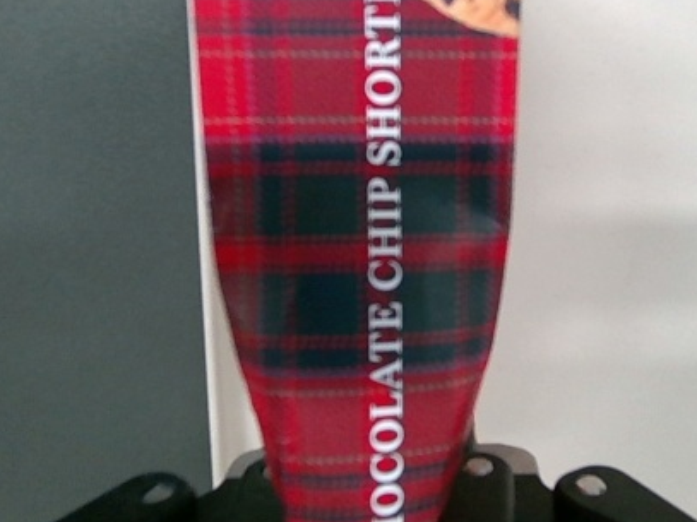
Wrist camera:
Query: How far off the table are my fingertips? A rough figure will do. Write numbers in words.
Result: ninety-two millimetres
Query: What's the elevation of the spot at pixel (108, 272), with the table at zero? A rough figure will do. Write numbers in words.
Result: zero millimetres
